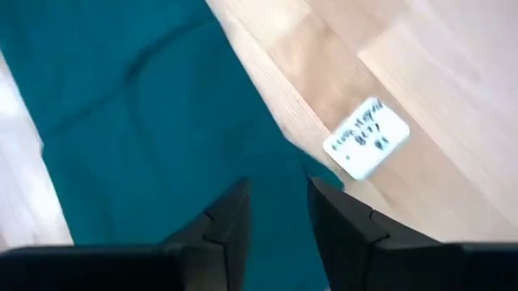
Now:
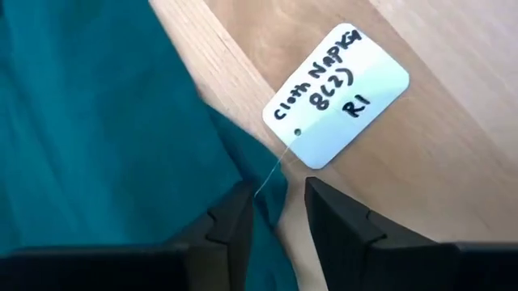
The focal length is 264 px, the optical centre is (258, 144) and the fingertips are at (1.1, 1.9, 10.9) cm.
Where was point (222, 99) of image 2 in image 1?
[296, 136]
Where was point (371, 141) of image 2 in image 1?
[392, 165]
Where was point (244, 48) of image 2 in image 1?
[312, 107]
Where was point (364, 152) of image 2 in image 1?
[388, 170]
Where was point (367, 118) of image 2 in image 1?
[387, 151]
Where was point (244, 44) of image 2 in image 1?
[311, 104]
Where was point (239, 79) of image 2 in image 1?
[308, 125]
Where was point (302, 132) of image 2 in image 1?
[350, 157]
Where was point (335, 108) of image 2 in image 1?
[370, 145]
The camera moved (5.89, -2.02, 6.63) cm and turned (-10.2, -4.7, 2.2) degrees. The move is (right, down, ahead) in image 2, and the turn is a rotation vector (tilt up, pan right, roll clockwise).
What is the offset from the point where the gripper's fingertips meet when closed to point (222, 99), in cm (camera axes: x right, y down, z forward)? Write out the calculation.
Match in image 1: (296, 136)
Lens distortion: small
Without the rotation = (296, 136) rotated by (10.2, 4.7, -2.2) degrees = (318, 86)
Shift in x = 318 − 222 = 96 px
Pixels from centre = 318 − 258 = 60 px
Depth = (focal length × move right − pixels from centre × move ahead) / shift = (264 × 5.89 − 60 × 6.63) / 96 = (1554.96 − 397.8) / 96 = 1157.16 / 96 = 12.1 cm
Right of the camera = (x − centre x) × depth / focal length = (222 − 258) × 12.1 / 264 = -1.6 cm
Down from the camera = (y − centre y) × depth / focal length = (99 − 144) × 12.1 / 264 = -2.1 cm
From the fingertips = (right, down, depth) − fingertips = (-1.6, -2.1, 12.1) − (1.1, 1.9, 10.9) = (-2.7, -4.0, 1.2) cm
Between the fingers? no
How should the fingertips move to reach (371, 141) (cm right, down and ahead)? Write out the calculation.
Match in image 1: (392, 165)
Lens distortion: small
Without the rotation = (392, 165) rotated by (10.2, 4.7, -2.2) degrees = (421, 112)
Shift in x = 421 − 371 = 50 px
Pixels from centre = 421 − 258 = 163 px
Depth = (focal length × move right − pixels from centre × move ahead) / shift = (264 × 5.89 − 163 × 6.63) / 50 = (1554.96 − 1080.69) / 50 = 474.27 / 50 = 9.5 cm
Right of the camera = (x − centre x) × depth / focal length = (371 − 258) × 9.5 / 264 = 4.1 cm
Down from the camera = (y − centre y) × depth / focal length = (141 − 144) × 9.5 / 264 = -0.1 cm
From the fingertips = (right, down, depth) − fingertips = (4.1, -0.1, 9.5) − (1.1, 1.9, 10.9) = (3.0, -2.0, -1.4) cm
Between the fingers? no
